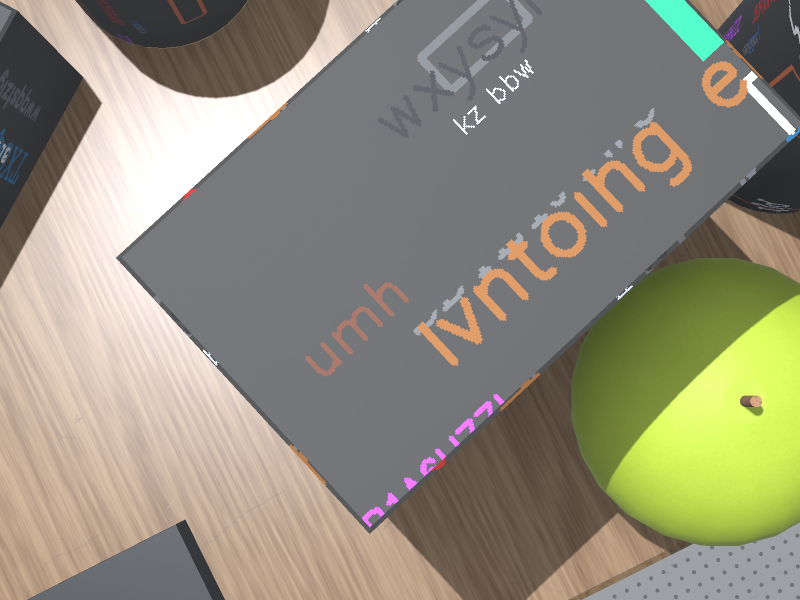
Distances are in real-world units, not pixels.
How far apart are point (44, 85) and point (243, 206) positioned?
0.498 feet

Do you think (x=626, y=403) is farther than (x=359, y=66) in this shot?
Yes

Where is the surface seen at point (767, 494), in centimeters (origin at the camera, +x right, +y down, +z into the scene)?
(8.2, 4.4, 33.6)

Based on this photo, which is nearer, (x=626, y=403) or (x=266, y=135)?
(x=266, y=135)

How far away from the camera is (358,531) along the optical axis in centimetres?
39.4

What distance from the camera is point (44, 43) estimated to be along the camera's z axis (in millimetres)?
359

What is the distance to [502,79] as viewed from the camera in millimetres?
243

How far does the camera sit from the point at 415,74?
24.3 cm

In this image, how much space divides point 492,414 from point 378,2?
19.2 cm

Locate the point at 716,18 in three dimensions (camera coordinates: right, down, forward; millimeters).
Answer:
(85, -76, 403)

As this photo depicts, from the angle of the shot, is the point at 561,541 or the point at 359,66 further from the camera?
the point at 561,541

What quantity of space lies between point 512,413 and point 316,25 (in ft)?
0.381

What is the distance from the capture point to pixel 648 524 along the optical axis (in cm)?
35.6

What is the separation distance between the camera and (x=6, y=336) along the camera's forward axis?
0.397 m

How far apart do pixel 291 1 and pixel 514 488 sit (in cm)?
14.3

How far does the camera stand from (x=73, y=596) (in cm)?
37.5

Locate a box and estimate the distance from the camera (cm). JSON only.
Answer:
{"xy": [452, 219], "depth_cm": 24.2}

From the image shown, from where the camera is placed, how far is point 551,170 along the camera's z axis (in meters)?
0.242
